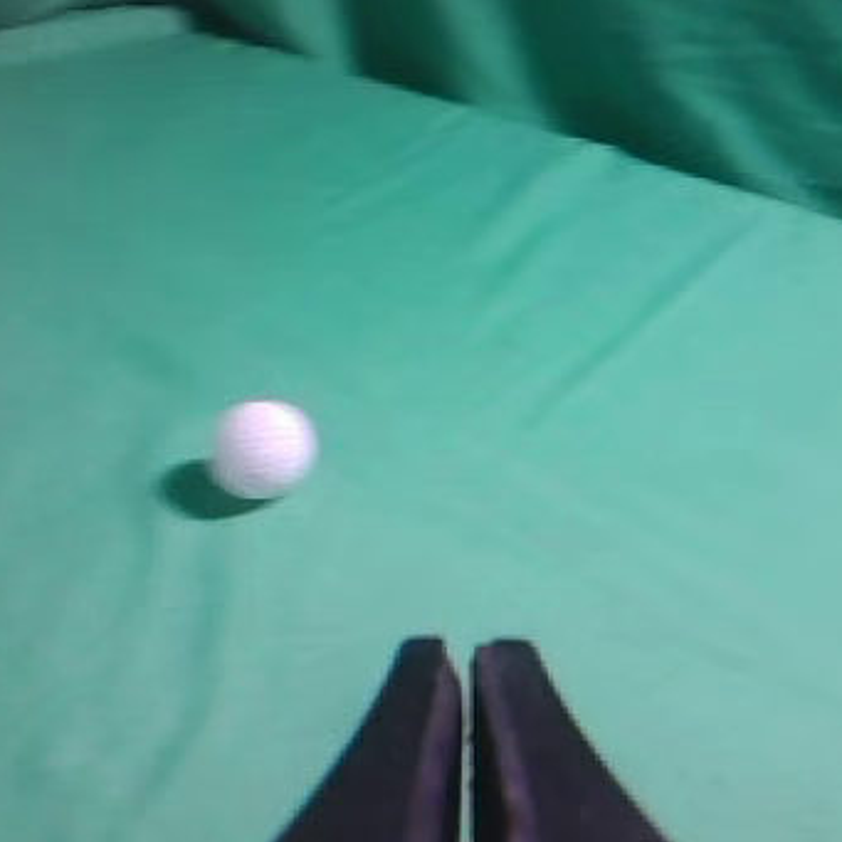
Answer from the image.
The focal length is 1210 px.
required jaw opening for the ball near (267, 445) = 0.04 metres.
